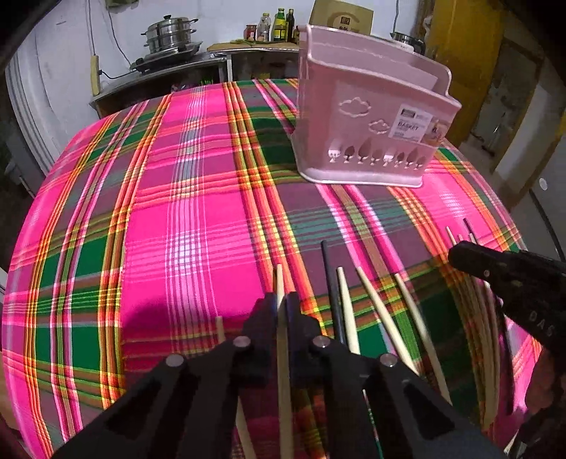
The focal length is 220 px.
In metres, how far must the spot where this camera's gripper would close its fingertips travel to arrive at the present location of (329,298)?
0.032

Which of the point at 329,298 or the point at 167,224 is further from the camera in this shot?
the point at 167,224

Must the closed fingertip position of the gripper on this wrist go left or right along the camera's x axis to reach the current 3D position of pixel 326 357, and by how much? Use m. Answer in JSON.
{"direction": "right", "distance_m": 0.017}

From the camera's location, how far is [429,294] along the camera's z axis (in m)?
0.136

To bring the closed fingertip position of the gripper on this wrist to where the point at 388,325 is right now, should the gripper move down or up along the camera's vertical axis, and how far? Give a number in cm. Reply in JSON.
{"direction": "down", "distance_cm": 1.9}

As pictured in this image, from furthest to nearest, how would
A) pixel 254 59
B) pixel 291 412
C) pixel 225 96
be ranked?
pixel 254 59, pixel 225 96, pixel 291 412

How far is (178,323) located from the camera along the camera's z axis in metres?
0.120

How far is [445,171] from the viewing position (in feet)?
0.751

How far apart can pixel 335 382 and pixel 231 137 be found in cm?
25.4

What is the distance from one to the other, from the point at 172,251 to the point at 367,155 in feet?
0.592

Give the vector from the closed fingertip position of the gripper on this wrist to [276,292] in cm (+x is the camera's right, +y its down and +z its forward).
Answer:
(-0.2, -0.3, 0.5)

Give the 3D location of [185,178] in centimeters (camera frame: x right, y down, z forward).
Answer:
(-9.1, -6.2, 19.0)

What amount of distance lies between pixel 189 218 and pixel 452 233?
9.73 inches

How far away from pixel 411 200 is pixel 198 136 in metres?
0.253

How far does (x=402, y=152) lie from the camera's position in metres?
0.168

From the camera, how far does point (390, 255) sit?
153 mm

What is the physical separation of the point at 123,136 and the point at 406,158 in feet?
1.282

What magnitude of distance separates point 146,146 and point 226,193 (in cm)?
16.0

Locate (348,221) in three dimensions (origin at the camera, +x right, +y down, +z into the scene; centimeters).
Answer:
(5.5, -1.7, 16.8)

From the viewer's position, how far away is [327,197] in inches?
7.13

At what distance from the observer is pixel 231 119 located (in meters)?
0.259

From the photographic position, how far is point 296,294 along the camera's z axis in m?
0.117

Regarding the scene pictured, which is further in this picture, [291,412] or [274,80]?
[274,80]

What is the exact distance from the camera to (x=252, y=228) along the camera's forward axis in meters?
0.160

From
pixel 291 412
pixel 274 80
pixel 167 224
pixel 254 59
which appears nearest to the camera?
pixel 291 412

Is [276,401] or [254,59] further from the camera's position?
[254,59]

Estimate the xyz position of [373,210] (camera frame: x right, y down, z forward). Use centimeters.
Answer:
(8.1, -2.8, 17.6)
